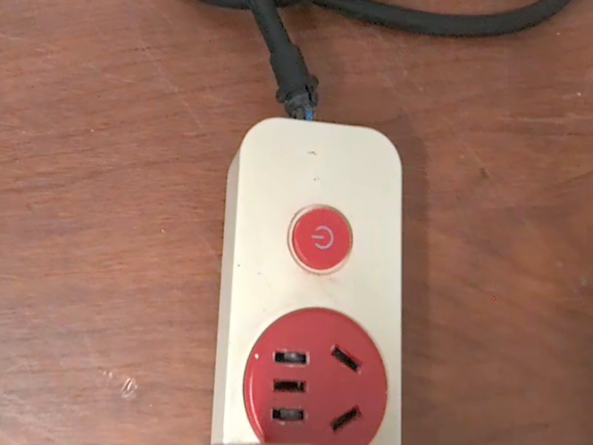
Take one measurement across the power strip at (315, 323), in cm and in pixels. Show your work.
Real size ≈ 4.7 cm
Edges: (218, 323), (401, 324)
Size in pixels = √((401 - 218)² + (324 - 323)²) = 183 px
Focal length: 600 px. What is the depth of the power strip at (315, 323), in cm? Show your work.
Depth = focal length · real size / size in pixels = 600 · 4.7 / 183 = 15.4 cm
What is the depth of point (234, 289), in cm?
15.5
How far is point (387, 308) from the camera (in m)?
0.16
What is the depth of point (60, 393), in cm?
17.6
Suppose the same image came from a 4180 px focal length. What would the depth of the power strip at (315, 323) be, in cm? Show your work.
Depth = focal length · real size / size in pixels = 4180 · 4.7 / 183 = 107.4 cm
